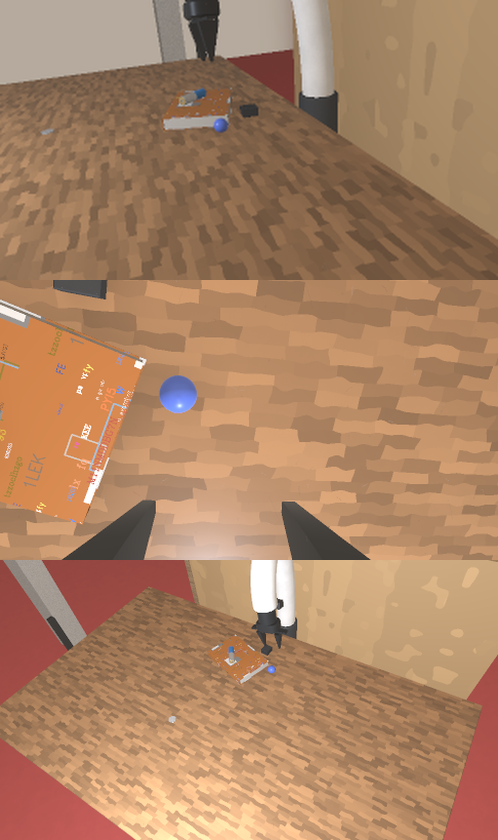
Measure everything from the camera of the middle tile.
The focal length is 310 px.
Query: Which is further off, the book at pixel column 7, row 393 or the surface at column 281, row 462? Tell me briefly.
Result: The surface at column 281, row 462.
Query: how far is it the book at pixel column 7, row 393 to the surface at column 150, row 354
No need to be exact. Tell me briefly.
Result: Best guess: 100 millimeters.
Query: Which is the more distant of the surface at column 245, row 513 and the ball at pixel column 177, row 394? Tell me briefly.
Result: The surface at column 245, row 513.
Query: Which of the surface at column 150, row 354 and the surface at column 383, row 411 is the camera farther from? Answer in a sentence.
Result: The surface at column 383, row 411 is deeper.
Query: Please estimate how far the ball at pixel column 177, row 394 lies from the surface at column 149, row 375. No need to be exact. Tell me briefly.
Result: approx 37 millimeters
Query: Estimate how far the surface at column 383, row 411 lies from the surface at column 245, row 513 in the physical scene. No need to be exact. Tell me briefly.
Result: Roughly 154 millimeters in a straight line.
